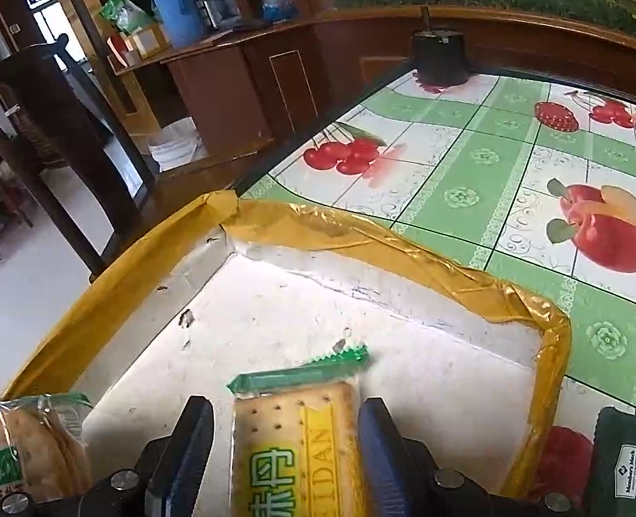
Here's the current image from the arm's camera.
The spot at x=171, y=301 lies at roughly 18.8 centimeters from the camera.
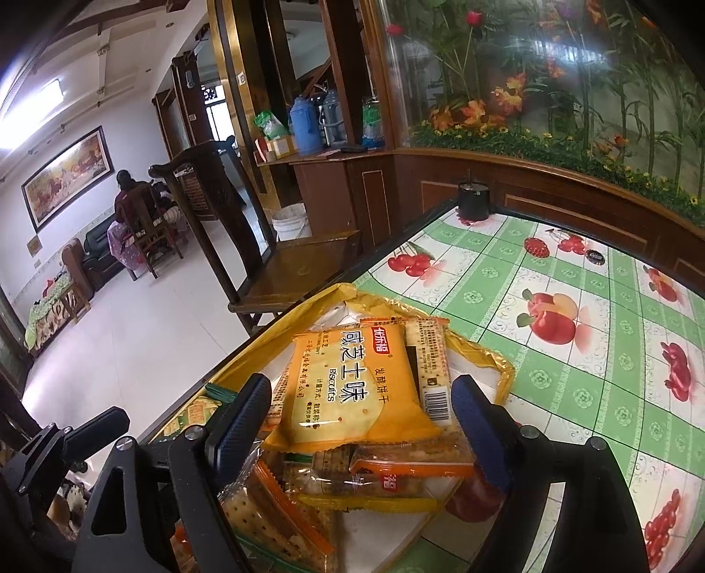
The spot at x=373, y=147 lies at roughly 118.8 centimeters from the camera.
